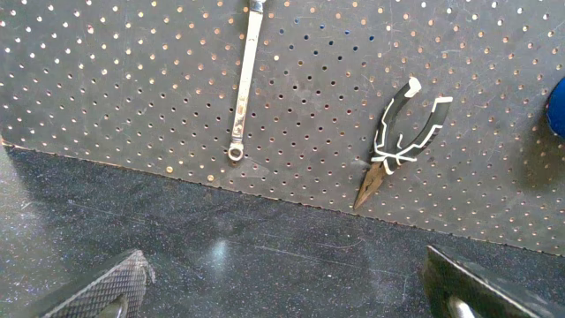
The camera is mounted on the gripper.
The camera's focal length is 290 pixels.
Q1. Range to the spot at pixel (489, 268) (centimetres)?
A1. roughly 34.6 cm

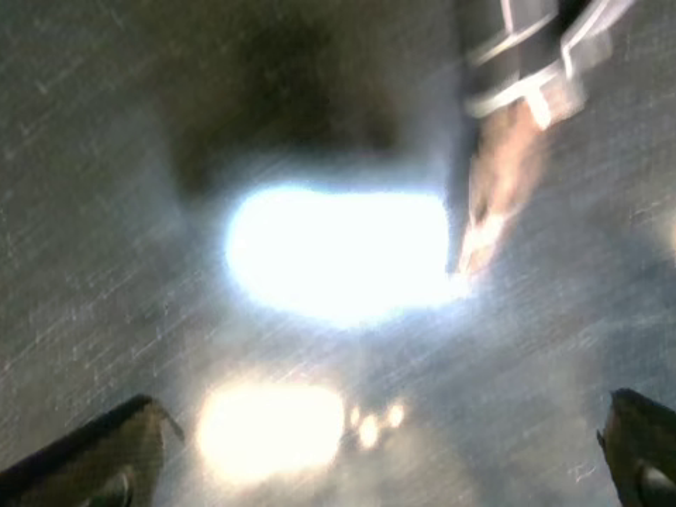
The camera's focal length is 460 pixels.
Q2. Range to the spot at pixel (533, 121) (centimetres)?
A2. roughly 16.5 cm

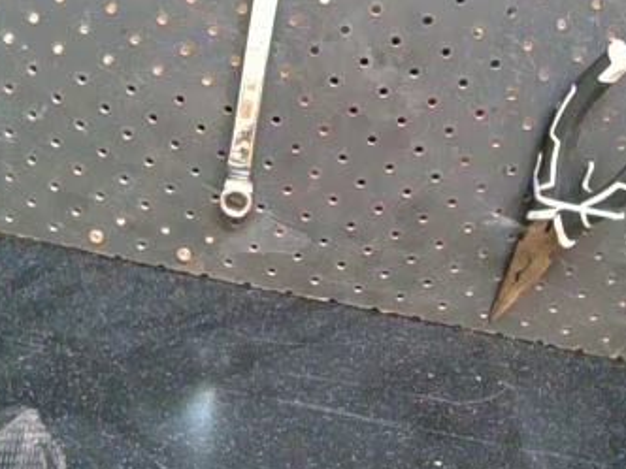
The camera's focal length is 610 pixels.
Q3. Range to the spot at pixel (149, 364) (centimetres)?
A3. roughly 30.7 cm

